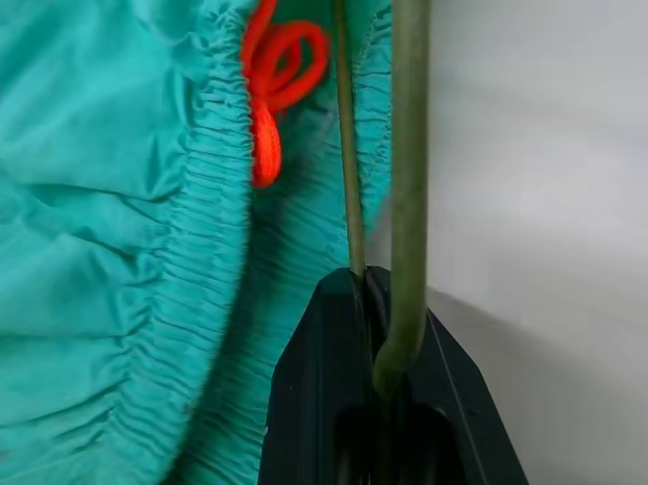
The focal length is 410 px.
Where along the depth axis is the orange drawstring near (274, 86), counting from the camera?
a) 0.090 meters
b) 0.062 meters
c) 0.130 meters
a
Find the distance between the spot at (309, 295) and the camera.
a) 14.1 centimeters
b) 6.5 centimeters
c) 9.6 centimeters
c
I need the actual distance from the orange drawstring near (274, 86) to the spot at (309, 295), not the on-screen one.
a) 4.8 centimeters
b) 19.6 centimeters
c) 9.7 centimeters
a
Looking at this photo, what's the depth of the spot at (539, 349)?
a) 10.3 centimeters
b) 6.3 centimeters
a
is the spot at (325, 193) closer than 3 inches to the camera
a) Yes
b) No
b
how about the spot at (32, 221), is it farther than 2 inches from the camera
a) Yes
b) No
a
